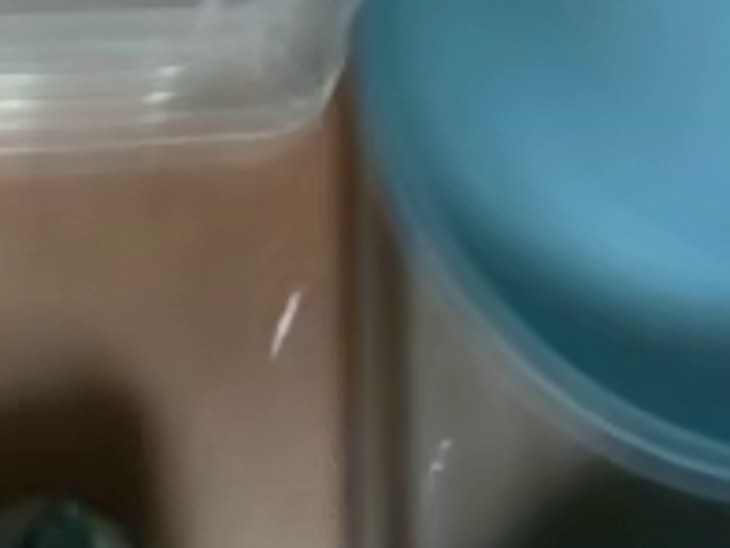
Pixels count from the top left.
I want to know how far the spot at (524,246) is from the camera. Around 27.5 cm.
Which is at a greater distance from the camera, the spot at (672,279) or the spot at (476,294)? The spot at (672,279).
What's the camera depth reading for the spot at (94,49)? Around 26.6 cm.
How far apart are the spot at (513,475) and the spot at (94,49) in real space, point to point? Around 13.4 cm.
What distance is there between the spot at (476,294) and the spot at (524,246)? Around 3.5 cm.
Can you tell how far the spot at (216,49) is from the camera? Around 27.1 cm.
